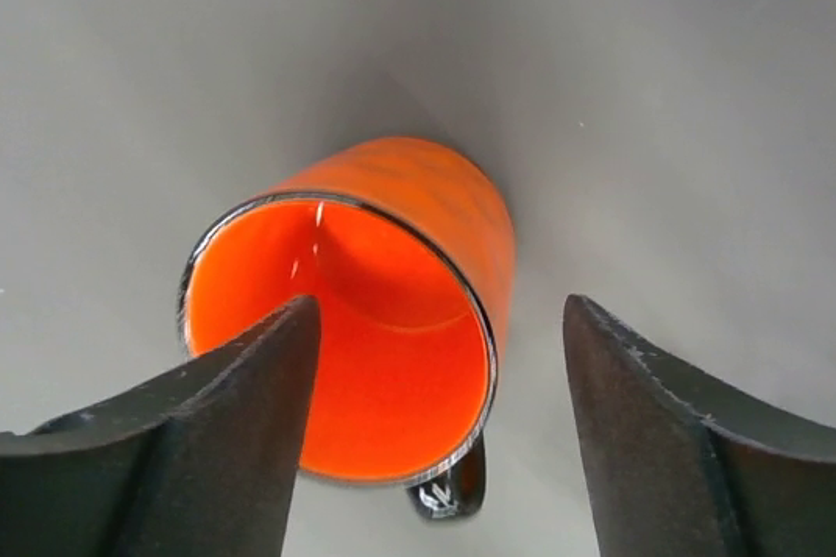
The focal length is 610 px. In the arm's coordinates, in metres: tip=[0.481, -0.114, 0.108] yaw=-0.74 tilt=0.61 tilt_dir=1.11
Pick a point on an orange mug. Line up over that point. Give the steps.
Orange mug: pixel (367, 239)
Where the gripper would land: (486, 215)
Offset right in the image ≈ -0.047 m
Offset up in the image ≈ -0.013 m
Image right, in the arm's axes = (cos(yaw), sin(yaw)) = (cos(-0.74), sin(-0.74)) = (0.738, -0.674)
Image up, in the arm's axes = (-sin(yaw), cos(yaw)) = (0.674, 0.738)
Move = offset right × image right + offset up × image up = -0.047 × (0.738, -0.674) + (-0.013) × (0.674, 0.738) = (-0.043, 0.022) m
New position = tip + move = (0.481, -0.114) + (-0.043, 0.022) = (0.438, -0.092) m
Length of the move = √((-0.043)² + 0.022²) = 0.048 m
Lined up before moving (within 0.02 m)? 0.048 ≥ 0.02, so no
